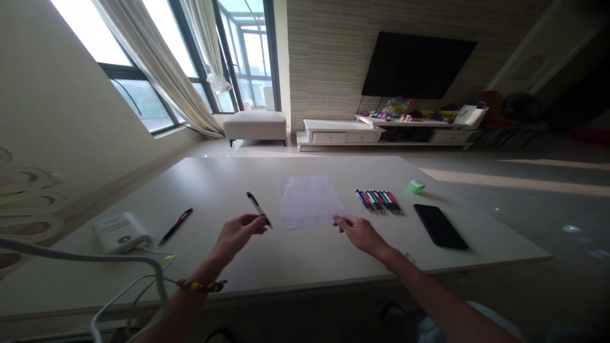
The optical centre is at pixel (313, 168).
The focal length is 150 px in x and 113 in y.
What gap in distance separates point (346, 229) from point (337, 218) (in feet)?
0.123

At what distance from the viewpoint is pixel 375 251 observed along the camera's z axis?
10.87 inches

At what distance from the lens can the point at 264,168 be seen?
6.469 feet

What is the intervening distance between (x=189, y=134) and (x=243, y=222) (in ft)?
6.837

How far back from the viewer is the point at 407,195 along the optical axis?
56.7 centimetres

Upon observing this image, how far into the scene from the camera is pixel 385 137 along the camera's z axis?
1.948 meters

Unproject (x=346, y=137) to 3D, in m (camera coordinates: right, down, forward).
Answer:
(0.380, -0.471, 1.714)

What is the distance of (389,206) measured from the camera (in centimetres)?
51.0

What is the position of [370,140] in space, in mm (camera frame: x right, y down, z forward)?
(688, -450, 1791)

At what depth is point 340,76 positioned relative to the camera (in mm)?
1648

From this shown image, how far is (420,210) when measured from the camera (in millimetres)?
498

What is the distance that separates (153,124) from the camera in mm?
1408

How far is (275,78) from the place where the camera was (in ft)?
7.146

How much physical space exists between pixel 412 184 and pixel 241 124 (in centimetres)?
162.0

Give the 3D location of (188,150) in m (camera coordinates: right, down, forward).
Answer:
(-1.534, -0.294, 1.855)

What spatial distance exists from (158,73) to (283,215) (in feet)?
6.248
